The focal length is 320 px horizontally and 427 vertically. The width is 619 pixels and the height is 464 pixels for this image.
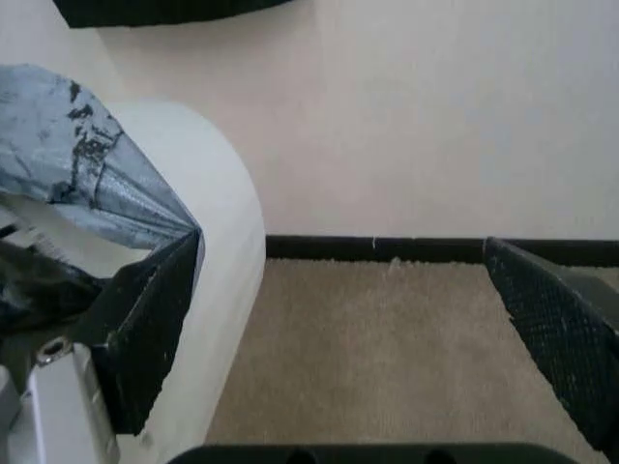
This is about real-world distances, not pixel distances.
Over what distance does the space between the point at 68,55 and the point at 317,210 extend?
1.409 ft

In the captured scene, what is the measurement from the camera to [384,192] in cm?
55.3

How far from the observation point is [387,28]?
382 mm

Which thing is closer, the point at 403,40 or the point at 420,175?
the point at 403,40

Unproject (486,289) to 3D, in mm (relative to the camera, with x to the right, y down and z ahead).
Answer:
(354, 80, 604)

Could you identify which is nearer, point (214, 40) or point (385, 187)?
point (214, 40)

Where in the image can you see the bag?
(87, 164)

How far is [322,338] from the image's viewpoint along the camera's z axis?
60.3cm

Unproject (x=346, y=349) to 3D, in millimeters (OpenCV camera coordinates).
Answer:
(79, 161, 587)

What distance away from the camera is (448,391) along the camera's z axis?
0.53 metres

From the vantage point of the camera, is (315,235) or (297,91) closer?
(297,91)

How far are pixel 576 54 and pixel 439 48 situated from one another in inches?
6.36

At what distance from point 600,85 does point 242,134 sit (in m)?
0.49

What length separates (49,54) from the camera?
455mm

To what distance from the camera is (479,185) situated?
51.4cm

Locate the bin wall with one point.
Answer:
(217, 250)

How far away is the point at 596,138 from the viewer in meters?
0.44

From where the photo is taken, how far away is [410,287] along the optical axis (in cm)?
62.7

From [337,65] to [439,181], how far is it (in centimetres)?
23.2
